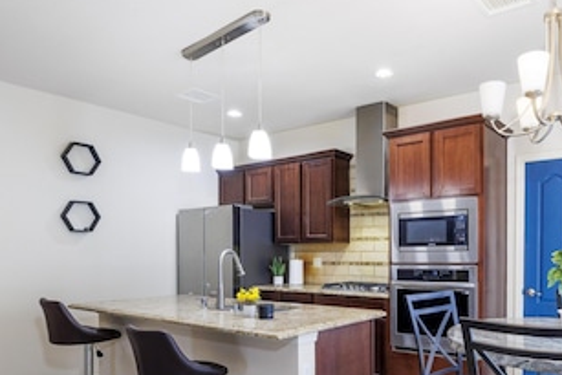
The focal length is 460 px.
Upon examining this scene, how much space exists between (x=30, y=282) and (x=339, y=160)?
3189 mm

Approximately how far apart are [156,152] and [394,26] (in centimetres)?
329

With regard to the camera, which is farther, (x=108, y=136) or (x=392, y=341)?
(x=108, y=136)

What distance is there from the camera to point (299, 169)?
5.25 meters

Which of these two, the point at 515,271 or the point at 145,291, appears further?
the point at 145,291

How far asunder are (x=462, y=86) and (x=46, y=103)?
12.6 ft

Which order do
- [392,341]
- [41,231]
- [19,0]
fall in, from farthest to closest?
1. [41,231]
2. [392,341]
3. [19,0]

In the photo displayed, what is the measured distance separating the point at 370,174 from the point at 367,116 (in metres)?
0.60

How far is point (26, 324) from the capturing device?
442 cm

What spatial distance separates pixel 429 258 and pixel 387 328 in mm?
759

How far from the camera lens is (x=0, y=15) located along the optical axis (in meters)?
3.42

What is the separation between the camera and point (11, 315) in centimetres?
436

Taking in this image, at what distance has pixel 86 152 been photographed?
197 inches

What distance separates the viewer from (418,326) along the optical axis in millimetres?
2346

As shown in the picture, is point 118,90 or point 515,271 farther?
point 118,90

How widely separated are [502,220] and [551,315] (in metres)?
0.90

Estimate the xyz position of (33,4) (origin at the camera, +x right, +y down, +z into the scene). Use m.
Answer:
(-1.43, -1.04, 3.25)

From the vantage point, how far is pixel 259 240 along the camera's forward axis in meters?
5.29

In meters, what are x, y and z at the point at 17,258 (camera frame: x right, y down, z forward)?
(-2.29, 0.69, 4.46)

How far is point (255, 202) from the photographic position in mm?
5641

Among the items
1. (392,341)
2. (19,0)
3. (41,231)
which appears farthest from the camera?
(41,231)

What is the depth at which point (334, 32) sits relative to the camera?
3.31 metres

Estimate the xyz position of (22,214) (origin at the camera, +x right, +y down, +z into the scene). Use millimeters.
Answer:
(-2249, 307, 4544)
